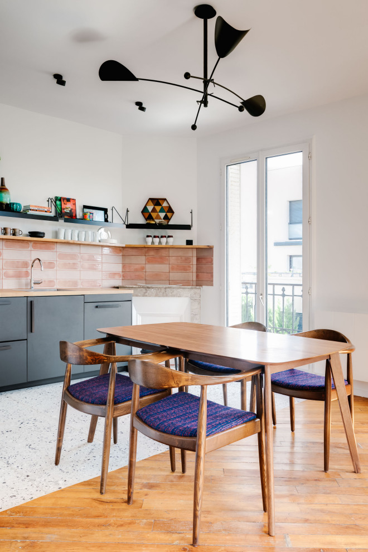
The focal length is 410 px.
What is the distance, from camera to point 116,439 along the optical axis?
262cm

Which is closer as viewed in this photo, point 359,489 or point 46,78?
point 359,489

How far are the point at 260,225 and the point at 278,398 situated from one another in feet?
6.21

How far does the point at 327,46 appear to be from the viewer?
303cm

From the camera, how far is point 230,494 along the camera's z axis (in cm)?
201

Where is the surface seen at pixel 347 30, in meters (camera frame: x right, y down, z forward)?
(1.14, -1.70, 2.83)

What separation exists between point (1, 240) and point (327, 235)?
3.28 m

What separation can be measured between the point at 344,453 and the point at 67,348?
1.79 m

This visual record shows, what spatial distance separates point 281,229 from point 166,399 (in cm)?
285

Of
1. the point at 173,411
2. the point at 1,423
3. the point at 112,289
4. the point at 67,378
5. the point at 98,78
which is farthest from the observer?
the point at 112,289

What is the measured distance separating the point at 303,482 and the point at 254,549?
0.65 meters

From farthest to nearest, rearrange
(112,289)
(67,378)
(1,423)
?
1. (112,289)
2. (1,423)
3. (67,378)

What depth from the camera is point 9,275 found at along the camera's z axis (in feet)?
13.8

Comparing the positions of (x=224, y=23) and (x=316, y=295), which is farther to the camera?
(x=316, y=295)

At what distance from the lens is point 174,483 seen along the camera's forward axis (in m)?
2.13

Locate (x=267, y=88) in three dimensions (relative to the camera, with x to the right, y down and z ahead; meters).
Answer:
(0.77, -1.73, 3.75)

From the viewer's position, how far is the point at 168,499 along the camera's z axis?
1.96 meters

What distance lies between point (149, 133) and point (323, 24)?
8.75 ft

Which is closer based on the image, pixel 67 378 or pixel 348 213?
pixel 67 378

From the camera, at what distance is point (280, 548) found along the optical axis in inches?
63.6

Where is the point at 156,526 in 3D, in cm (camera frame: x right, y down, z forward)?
(-12, 107, 175)

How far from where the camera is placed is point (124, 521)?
1.78 m

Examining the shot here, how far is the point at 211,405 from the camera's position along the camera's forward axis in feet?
6.52
